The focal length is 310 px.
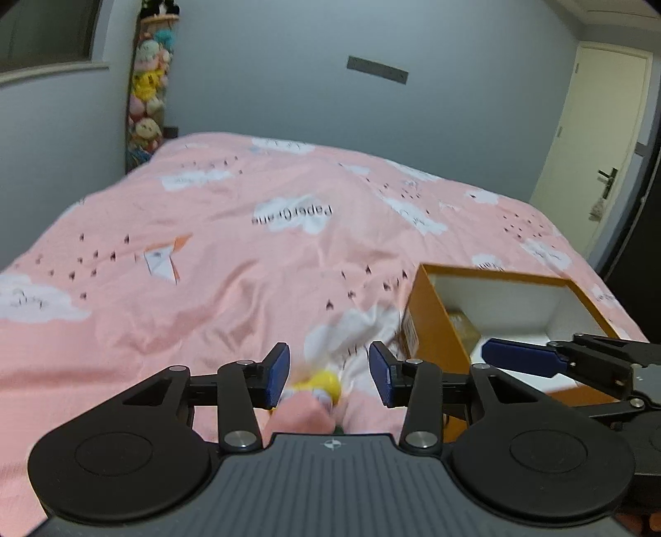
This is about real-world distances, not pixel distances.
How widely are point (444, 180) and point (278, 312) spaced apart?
1.150 metres

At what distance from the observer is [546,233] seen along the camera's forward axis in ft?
3.236

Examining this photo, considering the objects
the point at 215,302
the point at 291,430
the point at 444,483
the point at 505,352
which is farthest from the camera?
the point at 215,302

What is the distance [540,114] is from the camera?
6.203ft

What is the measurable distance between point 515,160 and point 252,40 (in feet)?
7.315

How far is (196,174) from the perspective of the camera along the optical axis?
723 mm

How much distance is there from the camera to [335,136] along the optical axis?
1.975 metres

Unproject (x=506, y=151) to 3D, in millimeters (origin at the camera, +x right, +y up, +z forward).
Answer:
(1432, 1021, 2092)

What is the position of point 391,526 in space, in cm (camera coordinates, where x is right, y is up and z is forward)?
(1.0, -4.1, 3.8)

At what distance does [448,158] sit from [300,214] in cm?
191.8

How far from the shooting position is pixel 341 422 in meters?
0.303

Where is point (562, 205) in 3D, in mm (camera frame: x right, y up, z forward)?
(1897, 579, 1973)

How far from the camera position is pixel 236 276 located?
44.1 centimetres

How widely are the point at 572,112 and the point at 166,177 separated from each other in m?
2.921

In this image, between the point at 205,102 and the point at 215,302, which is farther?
the point at 205,102

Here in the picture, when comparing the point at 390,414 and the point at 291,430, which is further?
the point at 390,414

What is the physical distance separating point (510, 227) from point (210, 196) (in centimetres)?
99.6

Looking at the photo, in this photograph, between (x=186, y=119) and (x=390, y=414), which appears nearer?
(x=390, y=414)

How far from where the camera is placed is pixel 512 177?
222.2 cm

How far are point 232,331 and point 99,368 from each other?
165 millimetres

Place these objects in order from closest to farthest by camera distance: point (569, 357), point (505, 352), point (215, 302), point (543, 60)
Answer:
point (569, 357) < point (505, 352) < point (215, 302) < point (543, 60)

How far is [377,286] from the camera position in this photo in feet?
1.498

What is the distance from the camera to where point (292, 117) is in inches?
73.57
